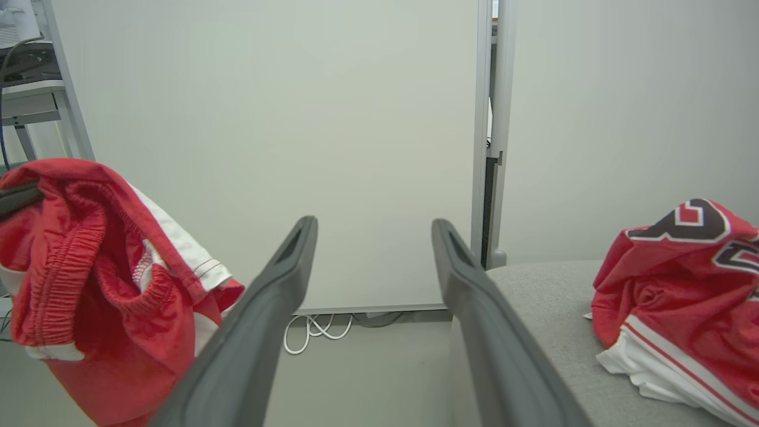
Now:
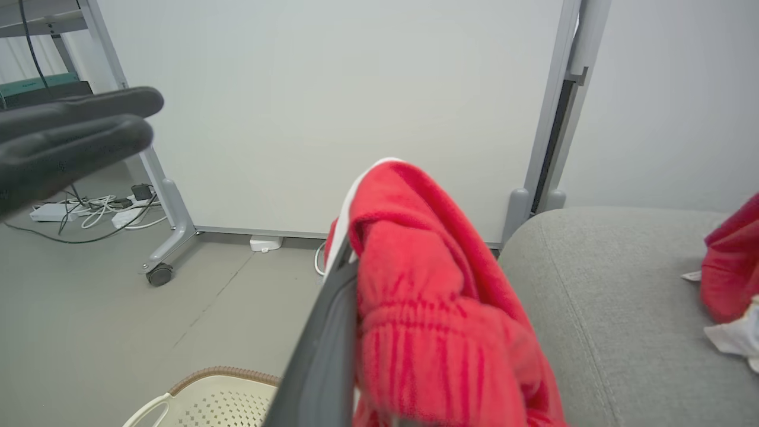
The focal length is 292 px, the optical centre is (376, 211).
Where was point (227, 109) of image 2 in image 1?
[198, 198]
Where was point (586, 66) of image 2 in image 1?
[501, 150]
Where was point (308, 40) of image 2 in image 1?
[274, 139]
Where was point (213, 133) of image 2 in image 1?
[183, 220]
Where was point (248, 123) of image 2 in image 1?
[218, 209]
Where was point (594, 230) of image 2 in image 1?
[519, 285]
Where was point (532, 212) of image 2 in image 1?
[483, 269]
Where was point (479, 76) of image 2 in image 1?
[419, 162]
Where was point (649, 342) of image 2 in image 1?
[560, 373]
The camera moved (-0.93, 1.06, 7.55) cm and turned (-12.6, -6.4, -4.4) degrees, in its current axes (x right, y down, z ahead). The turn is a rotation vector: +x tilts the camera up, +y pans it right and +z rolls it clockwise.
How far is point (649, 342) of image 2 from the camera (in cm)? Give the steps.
Match in image 1: (560, 373)
Lens distortion: too large to triangulate
Depth by eye ≈ 22.0 cm
